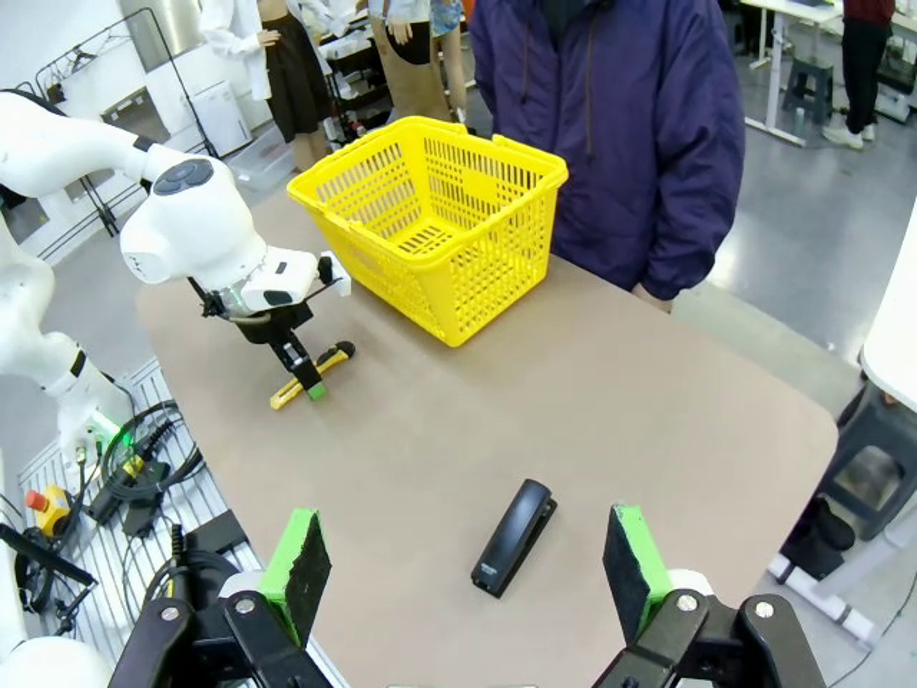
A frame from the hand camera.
the stapler maximum length	12 centimetres
